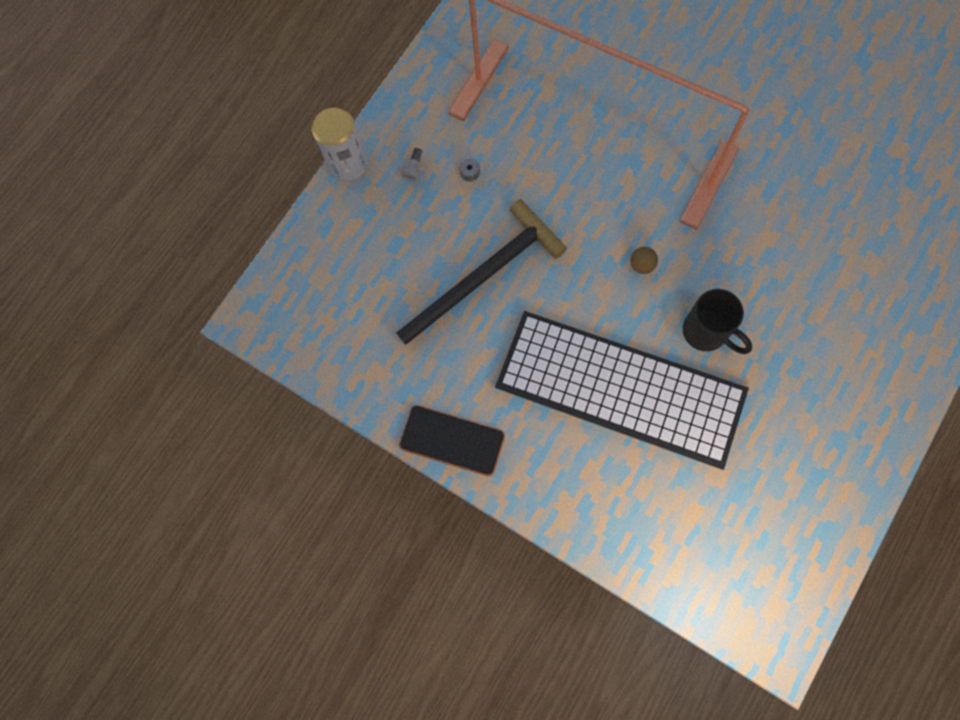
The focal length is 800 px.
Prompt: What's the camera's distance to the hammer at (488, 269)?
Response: about 1.25 metres

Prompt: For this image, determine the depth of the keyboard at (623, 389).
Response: about 1.20 metres

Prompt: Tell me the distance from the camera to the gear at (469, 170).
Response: about 1.30 metres

